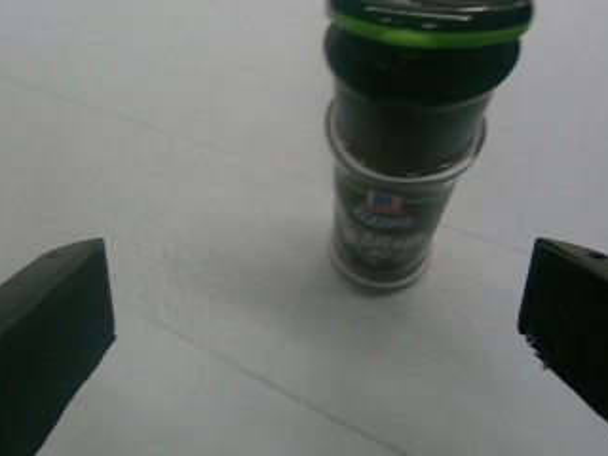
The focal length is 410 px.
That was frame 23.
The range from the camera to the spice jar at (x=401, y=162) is 104 mm.
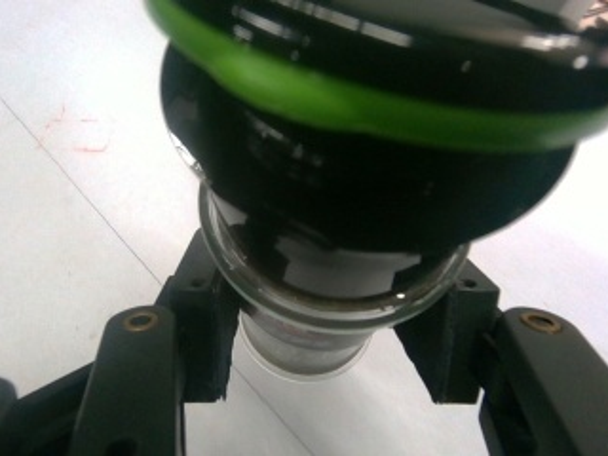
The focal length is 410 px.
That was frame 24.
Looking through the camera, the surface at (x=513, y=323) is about 69 mm away.
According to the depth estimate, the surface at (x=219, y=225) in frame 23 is 194 mm from the camera.
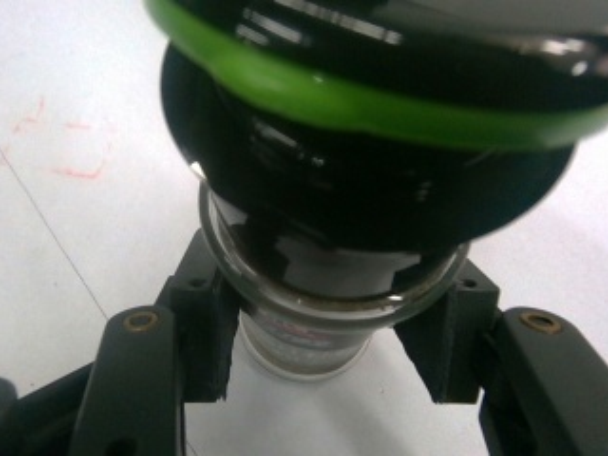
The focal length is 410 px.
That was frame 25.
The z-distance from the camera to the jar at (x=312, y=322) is 65 mm.
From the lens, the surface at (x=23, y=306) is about 132 mm away.
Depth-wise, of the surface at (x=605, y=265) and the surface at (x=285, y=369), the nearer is the surface at (x=285, y=369).
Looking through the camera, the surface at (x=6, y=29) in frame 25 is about 187 mm away.
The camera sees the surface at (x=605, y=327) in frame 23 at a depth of 75 mm.
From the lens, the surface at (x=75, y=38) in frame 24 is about 277 mm away.
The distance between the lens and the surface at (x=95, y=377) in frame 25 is 52 mm.
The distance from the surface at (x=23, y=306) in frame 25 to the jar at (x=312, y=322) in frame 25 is 117 mm.
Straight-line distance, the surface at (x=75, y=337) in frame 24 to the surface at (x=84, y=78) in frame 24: 171 mm.
